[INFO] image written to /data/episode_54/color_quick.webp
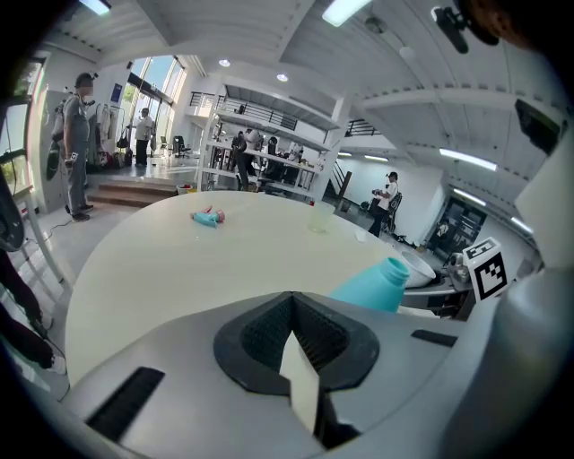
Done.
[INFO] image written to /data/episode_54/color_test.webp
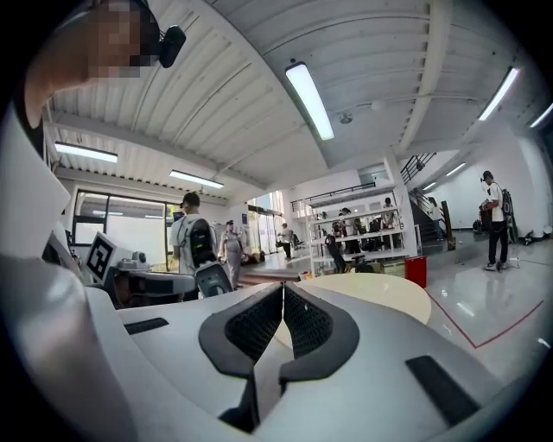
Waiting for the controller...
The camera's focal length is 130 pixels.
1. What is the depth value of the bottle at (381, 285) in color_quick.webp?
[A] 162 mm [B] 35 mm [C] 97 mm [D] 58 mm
C
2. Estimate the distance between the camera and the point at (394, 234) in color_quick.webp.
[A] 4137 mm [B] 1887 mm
A
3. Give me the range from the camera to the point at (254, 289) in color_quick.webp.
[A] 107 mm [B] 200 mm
B
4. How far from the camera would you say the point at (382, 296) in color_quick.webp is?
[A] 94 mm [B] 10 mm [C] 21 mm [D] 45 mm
A
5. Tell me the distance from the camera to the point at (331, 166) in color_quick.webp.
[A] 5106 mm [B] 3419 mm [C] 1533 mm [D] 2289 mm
D
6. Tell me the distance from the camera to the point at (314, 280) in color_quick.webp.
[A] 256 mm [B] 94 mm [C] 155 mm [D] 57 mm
A
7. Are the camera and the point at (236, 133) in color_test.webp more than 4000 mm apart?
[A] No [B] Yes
A
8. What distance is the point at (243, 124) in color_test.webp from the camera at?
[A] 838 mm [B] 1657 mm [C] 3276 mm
B
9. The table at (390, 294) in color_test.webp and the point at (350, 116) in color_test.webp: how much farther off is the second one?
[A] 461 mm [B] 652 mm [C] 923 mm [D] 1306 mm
B
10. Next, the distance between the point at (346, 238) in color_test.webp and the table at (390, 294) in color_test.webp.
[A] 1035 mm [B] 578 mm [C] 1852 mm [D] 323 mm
C
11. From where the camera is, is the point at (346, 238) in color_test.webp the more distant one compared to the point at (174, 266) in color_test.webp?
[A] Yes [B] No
B
